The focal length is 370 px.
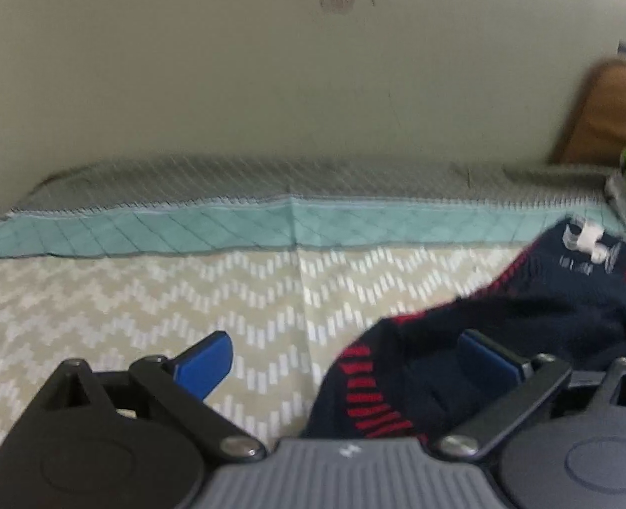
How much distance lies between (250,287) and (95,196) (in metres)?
0.212

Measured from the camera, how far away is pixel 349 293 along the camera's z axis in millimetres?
243

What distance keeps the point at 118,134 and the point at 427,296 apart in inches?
16.05

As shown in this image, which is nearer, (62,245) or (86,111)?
(62,245)

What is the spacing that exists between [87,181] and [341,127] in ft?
1.012

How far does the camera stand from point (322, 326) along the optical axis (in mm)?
224

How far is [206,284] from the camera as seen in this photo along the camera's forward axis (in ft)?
0.820

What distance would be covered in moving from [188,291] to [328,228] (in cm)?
11.9

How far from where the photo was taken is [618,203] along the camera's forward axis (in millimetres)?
343

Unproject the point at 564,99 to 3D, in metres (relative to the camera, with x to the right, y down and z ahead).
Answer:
(0.362, -0.227, 0.414)

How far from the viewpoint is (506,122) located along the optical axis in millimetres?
443

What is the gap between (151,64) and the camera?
36.1cm

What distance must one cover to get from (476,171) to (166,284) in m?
0.344

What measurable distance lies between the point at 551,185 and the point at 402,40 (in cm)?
24.9

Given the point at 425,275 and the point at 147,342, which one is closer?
the point at 147,342

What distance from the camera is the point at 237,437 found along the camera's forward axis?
6.4cm

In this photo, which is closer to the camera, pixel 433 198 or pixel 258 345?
pixel 258 345

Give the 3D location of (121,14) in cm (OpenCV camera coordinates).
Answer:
(-22.5, -26.6, 31.4)

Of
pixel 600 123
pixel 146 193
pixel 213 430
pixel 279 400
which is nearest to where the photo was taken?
pixel 213 430

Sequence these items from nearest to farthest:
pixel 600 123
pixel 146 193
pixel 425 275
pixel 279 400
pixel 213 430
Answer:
pixel 213 430, pixel 279 400, pixel 425 275, pixel 146 193, pixel 600 123

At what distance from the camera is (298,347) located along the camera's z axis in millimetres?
218

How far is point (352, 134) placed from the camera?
17.65 inches

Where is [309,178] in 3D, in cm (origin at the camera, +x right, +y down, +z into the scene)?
(-0.4, -7.2, 34.9)
